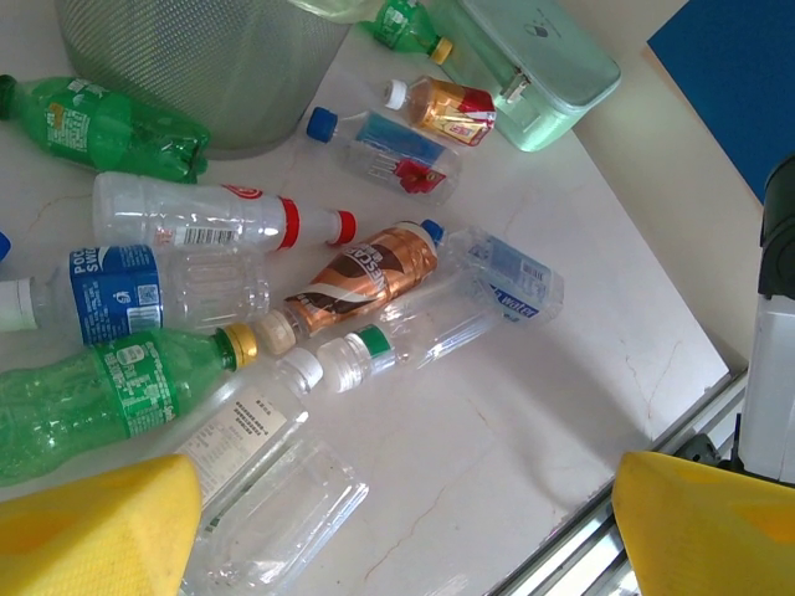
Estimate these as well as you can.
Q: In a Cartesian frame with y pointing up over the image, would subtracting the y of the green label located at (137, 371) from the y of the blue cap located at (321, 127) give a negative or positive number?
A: Positive
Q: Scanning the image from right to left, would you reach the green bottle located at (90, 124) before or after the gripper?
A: After
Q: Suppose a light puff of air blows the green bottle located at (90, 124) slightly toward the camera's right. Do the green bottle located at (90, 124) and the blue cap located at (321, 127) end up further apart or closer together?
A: Closer together
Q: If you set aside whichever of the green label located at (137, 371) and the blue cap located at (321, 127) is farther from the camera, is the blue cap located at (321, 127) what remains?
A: No
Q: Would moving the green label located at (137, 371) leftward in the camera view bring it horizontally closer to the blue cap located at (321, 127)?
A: No
